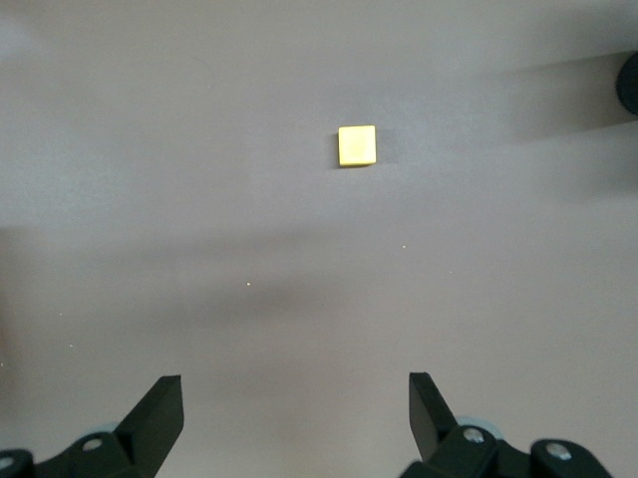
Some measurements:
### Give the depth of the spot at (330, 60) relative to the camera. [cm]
54

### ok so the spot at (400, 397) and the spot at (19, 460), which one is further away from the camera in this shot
spot at (400, 397)

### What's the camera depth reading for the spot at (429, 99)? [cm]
54

